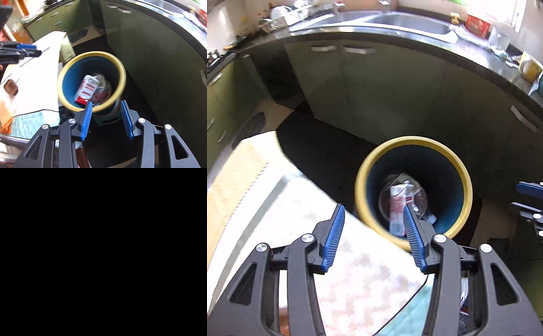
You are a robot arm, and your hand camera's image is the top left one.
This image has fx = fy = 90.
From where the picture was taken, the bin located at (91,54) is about 13 inches away.
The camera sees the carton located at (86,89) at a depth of 13 inches.
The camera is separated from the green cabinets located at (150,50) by 17 inches.
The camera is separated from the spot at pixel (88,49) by 51 inches.
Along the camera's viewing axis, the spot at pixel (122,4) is 16 inches out.
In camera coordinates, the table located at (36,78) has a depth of 10 inches.
